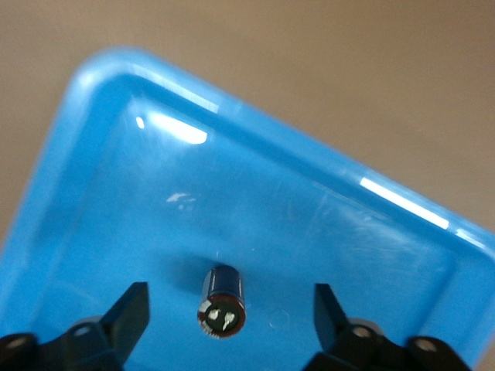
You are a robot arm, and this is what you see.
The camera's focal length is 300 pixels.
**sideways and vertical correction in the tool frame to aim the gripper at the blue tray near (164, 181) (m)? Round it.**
left by 0.05 metres, up by 0.06 metres

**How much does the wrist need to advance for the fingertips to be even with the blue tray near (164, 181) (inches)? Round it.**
2 inches

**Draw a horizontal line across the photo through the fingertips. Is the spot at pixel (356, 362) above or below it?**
below

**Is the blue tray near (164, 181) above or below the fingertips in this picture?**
above

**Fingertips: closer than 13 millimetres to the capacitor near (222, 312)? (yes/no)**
no

